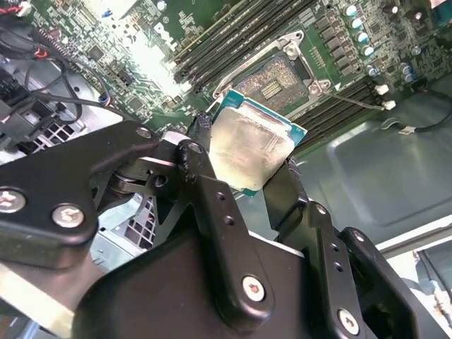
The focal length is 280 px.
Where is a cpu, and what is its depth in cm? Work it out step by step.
Position in the image: (254, 149)
Edges: (211, 125), (281, 165)
Apparent size = sqrt((281 - 211)**2 + (165 - 125)**2) = 81 px
Real size ~ 4.2 cm
Distance from the camera = focal length * real size / apparent size = 280 * 4.2 / 81 = 14.5 cm
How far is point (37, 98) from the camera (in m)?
0.245
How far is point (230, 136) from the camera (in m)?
0.139
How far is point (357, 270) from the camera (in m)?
0.103
